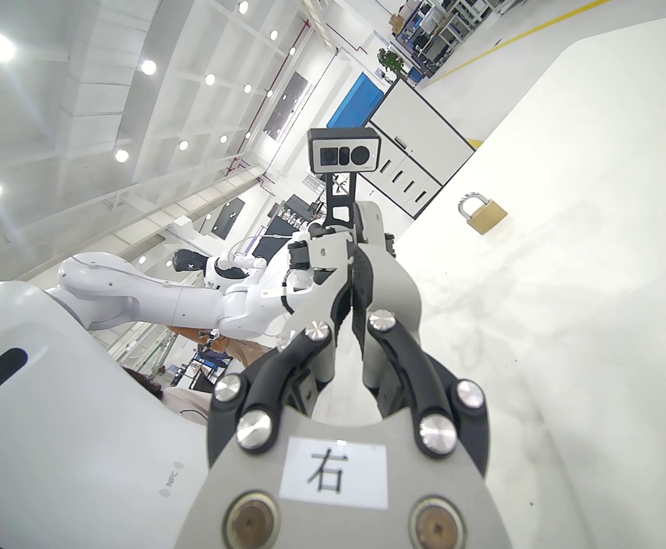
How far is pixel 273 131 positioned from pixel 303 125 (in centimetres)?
73.9

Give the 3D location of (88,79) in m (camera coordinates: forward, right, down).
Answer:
(2.515, -2.855, -2.055)

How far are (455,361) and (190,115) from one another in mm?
5553

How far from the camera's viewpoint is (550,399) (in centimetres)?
18.1

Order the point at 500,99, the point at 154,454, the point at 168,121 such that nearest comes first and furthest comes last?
the point at 154,454 < the point at 500,99 < the point at 168,121

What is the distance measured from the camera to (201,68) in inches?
151.64

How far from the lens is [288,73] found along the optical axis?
5.60m

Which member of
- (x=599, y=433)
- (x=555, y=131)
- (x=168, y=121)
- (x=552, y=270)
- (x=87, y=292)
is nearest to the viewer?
(x=599, y=433)

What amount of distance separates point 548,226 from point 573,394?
179mm

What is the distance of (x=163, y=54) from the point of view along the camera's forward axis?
310.7cm

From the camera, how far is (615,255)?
194 millimetres

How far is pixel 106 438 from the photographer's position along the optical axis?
0.26 m

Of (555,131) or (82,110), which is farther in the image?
(82,110)

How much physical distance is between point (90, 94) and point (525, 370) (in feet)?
14.54

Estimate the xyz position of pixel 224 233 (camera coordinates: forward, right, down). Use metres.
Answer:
(5.892, -2.697, -0.645)

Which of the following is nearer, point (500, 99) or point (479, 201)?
point (479, 201)

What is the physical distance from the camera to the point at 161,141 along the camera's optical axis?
13.372ft

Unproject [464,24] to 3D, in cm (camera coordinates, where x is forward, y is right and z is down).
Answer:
(427.8, 228.8, -427.5)

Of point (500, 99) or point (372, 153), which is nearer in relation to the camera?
point (372, 153)

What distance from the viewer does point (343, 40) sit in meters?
5.42

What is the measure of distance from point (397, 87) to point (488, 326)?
1.77 meters

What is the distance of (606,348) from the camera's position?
16.7 centimetres

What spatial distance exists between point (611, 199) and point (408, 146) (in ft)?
5.41
